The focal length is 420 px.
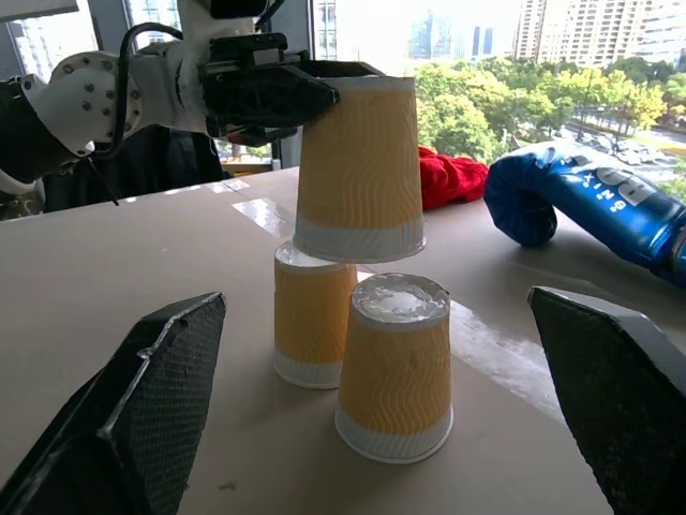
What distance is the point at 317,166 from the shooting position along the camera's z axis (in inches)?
9.08

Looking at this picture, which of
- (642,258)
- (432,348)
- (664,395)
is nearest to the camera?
(664,395)

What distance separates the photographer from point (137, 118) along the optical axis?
30.2 centimetres

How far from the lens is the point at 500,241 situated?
0.505 m

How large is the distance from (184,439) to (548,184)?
0.426 meters

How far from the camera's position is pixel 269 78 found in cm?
21.9

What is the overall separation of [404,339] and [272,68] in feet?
0.507

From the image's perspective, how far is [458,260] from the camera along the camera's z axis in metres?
0.469

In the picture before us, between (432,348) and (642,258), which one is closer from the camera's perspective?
(432,348)

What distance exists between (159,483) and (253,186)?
2.270 ft

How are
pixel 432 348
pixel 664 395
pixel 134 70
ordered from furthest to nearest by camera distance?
pixel 134 70
pixel 432 348
pixel 664 395

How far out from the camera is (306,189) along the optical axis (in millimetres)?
241

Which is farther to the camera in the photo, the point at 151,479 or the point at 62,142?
the point at 62,142

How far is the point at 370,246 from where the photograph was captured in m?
0.232

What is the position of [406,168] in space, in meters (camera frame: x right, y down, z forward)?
(0.040, -0.047, 0.229)

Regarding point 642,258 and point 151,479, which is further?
point 642,258

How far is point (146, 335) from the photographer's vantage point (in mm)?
72

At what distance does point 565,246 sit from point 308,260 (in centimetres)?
35.6

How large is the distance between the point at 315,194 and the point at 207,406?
0.529 feet

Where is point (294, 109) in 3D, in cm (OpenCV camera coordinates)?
(-2.0, -7.6, 22.2)

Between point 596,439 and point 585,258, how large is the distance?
453mm

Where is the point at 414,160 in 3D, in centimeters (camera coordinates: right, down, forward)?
(4.5, -5.2, 23.3)

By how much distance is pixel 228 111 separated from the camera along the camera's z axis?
247mm
